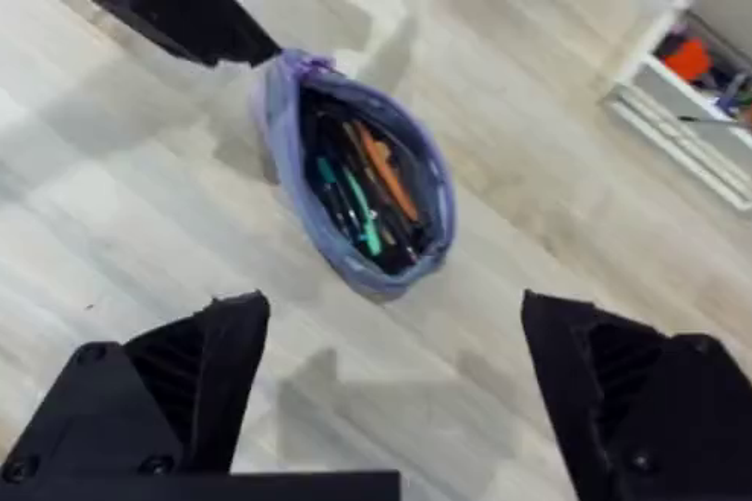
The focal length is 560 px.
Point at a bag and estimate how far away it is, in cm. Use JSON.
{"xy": [302, 76], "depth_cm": 40.5}
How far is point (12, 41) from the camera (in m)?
0.471
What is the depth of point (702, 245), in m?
0.528
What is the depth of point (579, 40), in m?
0.547
